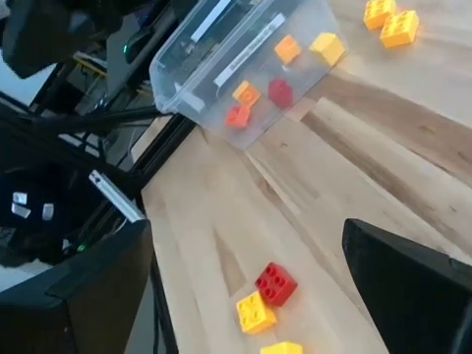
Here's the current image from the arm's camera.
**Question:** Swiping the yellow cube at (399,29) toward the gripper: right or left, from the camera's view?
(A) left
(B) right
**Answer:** (A)

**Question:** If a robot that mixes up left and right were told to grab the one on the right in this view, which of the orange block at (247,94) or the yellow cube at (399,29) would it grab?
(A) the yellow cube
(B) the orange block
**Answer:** (B)

